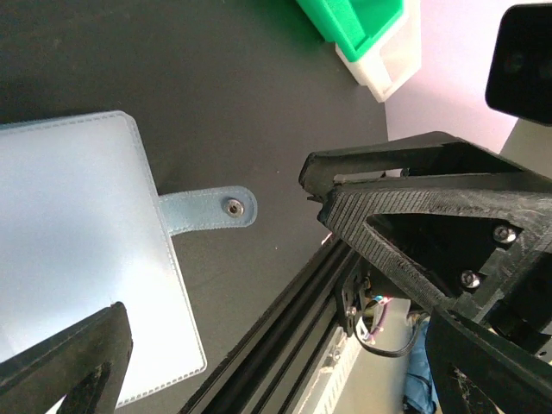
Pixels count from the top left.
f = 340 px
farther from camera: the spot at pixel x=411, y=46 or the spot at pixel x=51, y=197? The spot at pixel x=411, y=46 is further.
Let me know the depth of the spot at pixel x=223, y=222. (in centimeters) Close to 16.8 centimeters.
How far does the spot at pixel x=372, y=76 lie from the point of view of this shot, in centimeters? Maybe 39.2 centimeters.
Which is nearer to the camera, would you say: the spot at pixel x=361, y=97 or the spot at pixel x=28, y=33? The spot at pixel x=28, y=33, I think.
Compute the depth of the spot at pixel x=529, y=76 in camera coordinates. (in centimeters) About 13.6 centimeters from the camera.
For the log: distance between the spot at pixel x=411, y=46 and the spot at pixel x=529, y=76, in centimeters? Around 33.3 centimeters.
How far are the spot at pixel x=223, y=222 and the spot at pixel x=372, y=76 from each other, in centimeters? Around 30.8 centimeters.
